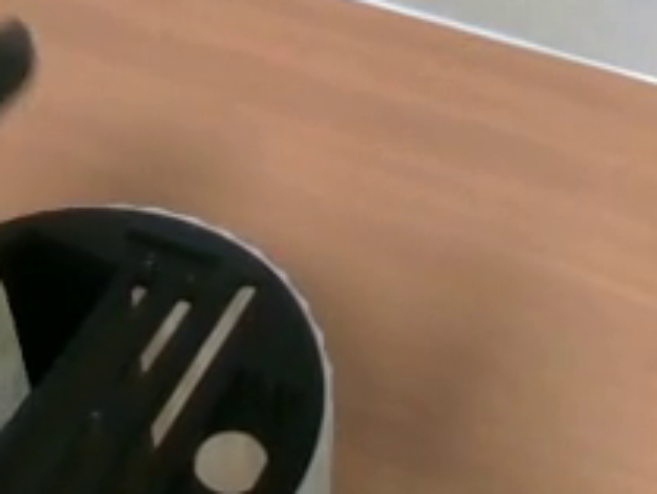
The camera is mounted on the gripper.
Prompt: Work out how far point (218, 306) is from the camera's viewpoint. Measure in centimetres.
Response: 32.1

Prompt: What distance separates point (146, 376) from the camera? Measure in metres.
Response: 0.302

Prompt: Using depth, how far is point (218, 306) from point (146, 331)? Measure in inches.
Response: 1.0

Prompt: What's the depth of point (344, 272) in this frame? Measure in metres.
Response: 0.587

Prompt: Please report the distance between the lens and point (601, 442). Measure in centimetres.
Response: 50.7

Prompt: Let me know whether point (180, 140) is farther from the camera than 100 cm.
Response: No.

